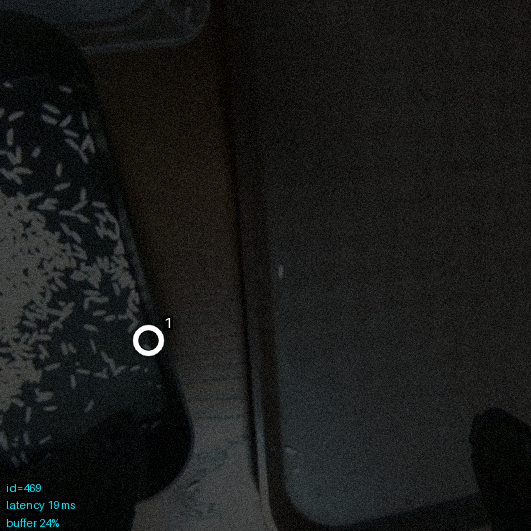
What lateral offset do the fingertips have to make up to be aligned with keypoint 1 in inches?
2.8 inches to the left to line up with keypoint 1.
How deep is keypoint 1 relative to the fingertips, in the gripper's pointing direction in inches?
Approx. 4.5 inches.
